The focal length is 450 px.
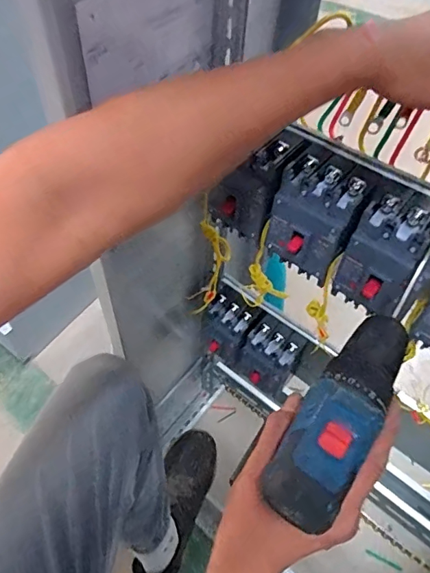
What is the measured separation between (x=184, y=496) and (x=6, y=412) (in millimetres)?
618

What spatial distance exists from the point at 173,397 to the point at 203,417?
132 millimetres

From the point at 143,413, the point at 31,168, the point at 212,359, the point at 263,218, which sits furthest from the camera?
the point at 212,359

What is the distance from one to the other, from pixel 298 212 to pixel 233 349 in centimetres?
34.3

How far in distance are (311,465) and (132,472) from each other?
0.340 metres

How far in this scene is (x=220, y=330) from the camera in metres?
0.734

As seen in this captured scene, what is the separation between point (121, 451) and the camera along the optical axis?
1.765 feet

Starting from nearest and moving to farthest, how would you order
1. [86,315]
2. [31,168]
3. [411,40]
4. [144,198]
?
[31,168] < [144,198] < [411,40] < [86,315]

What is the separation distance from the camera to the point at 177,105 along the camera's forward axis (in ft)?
0.931

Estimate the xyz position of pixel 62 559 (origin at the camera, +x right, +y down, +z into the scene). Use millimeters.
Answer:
(-163, 289, 494)

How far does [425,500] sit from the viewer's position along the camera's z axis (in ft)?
3.635

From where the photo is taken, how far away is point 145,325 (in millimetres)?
783

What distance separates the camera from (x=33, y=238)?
26.1cm

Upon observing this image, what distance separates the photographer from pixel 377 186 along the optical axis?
42.5 cm

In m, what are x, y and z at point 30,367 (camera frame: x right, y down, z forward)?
(-0.532, 0.230, 1.289)

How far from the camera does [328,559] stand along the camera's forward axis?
3.669 ft

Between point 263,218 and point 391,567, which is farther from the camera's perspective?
point 391,567

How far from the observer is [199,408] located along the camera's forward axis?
1244mm

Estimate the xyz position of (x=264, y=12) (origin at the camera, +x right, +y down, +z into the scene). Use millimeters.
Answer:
(58, -320, 509)

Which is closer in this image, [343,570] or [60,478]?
[60,478]

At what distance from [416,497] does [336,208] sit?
0.944 meters

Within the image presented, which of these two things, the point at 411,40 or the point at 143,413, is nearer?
the point at 411,40

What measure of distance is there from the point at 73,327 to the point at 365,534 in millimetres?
914
